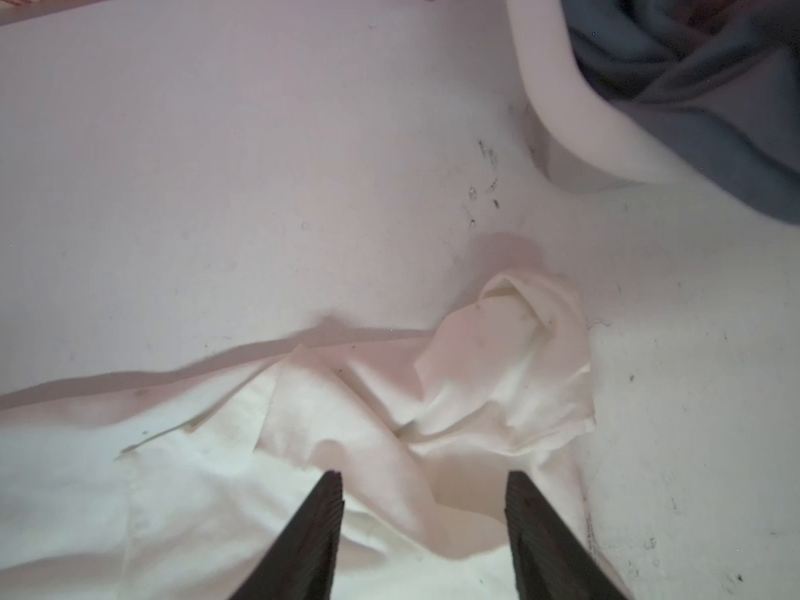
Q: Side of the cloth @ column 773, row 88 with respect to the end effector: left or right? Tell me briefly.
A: Should be right.
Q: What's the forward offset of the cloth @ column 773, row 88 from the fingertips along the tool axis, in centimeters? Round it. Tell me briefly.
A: About 2 centimetres.
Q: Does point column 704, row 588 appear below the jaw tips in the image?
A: Yes.
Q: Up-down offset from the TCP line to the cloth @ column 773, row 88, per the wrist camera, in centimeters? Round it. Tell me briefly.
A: Looks like 9 centimetres up.
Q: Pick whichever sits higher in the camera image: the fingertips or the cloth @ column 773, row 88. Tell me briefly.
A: The cloth @ column 773, row 88 is higher in the camera image.
